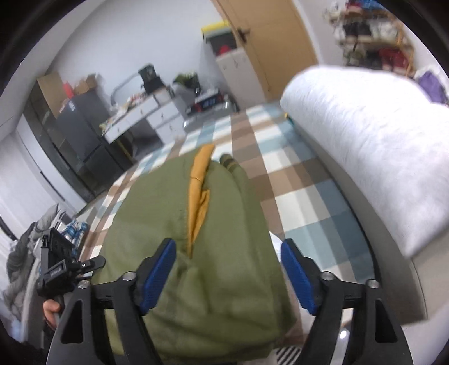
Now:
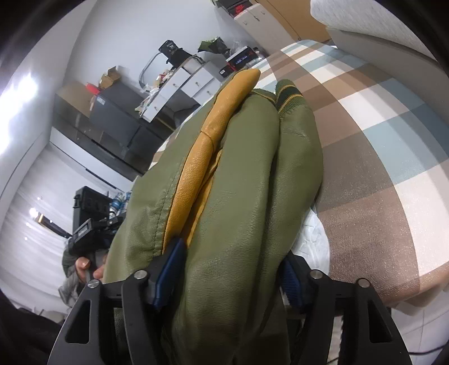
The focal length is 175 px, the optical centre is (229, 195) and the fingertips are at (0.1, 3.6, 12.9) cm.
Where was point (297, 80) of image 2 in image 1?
[248, 162]
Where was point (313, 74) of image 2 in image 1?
[263, 159]
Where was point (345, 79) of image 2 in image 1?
[288, 174]
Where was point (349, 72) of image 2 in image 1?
[295, 165]
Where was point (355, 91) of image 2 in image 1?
[292, 190]
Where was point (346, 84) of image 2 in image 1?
[287, 179]
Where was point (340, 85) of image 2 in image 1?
[282, 180]
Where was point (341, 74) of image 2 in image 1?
[287, 167]
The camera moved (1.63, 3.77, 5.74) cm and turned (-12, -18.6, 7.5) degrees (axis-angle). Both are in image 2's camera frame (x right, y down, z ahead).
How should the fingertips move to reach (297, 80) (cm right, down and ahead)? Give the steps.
In image 1: (248, 162)
Lens distortion: too large to triangulate
Depth ≈ 19.6 cm
Right of the camera ≈ 9.7 cm
Down from the camera ≈ -16.5 cm
Offset = (right, down, depth) − fingertips = (9.7, -16.5, 19.6) − (0.1, 3.6, 12.9) = (9.6, -20.1, 6.7) cm
Would closing now pinch that exact spot? no
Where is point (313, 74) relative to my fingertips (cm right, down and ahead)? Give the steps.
In image 1: (263, 159)
Lens distortion: too large to triangulate
Depth ≈ 17.5 cm
Right of the camera ≈ 11.3 cm
Down from the camera ≈ -16.4 cm
Offset = (right, down, depth) − fingertips = (11.3, -16.4, 17.5) − (0.1, 3.6, 12.9) = (11.2, -20.0, 4.6) cm
Would closing now pinch that exact spot? no
